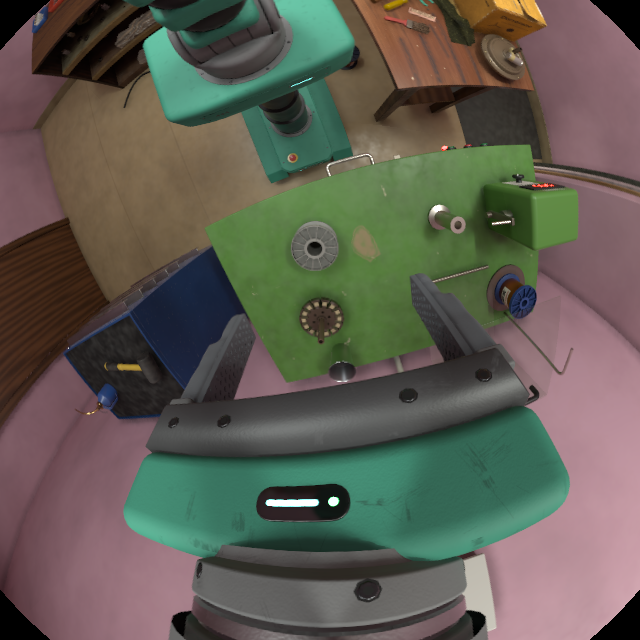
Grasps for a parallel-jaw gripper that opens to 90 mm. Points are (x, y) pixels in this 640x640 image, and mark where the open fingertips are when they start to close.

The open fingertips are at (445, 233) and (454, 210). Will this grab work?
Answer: Yes

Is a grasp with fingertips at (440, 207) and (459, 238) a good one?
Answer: Yes

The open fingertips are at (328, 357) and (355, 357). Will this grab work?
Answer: Yes

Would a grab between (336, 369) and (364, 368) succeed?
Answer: No

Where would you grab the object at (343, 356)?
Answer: [[327, 359], [355, 354]]

